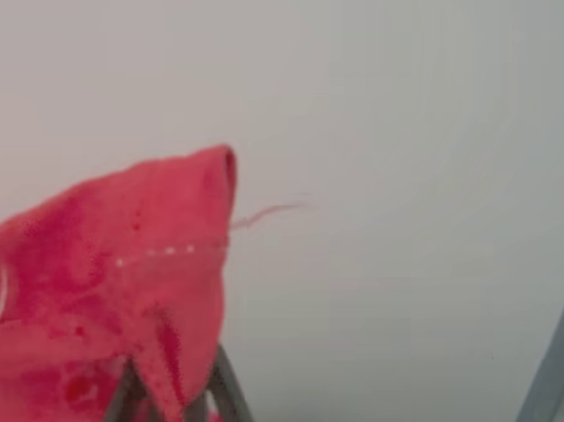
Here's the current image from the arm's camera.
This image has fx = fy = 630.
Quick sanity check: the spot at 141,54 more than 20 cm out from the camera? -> Yes.
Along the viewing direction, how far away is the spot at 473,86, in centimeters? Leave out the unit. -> 31.1
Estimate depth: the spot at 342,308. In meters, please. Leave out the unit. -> 0.371
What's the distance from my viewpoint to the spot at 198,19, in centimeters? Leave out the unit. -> 26.6
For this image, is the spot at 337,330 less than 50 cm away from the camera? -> Yes.
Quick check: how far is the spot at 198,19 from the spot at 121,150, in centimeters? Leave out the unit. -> 6.9
